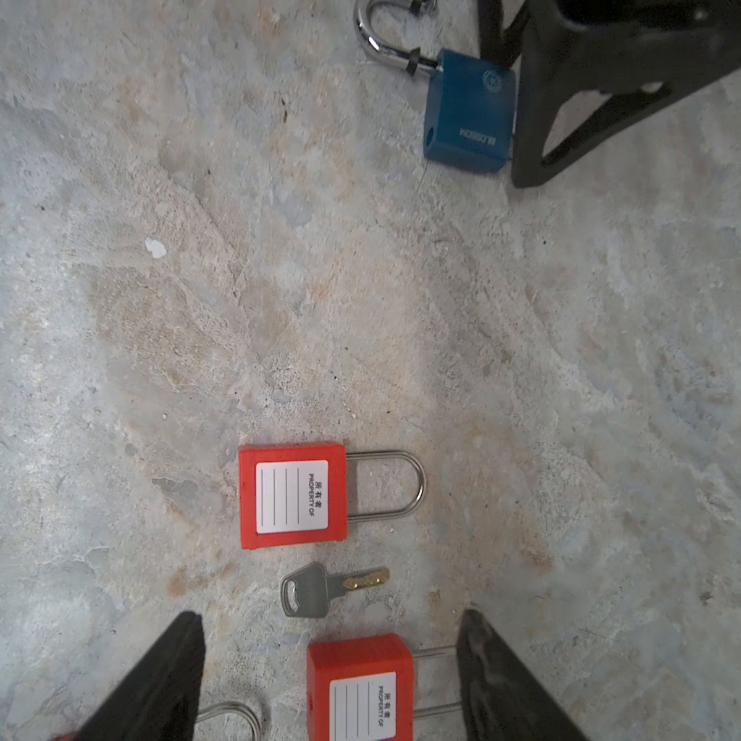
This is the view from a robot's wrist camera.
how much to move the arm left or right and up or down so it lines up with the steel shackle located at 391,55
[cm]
3.8 centimeters to the right, 13.6 centimeters up.
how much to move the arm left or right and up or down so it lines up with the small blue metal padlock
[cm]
7.5 centimeters to the right, 12.1 centimeters up.
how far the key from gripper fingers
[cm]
10.5 centimeters.
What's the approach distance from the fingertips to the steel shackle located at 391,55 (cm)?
18.7 centimeters.
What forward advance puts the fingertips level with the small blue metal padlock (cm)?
17.1 centimeters.
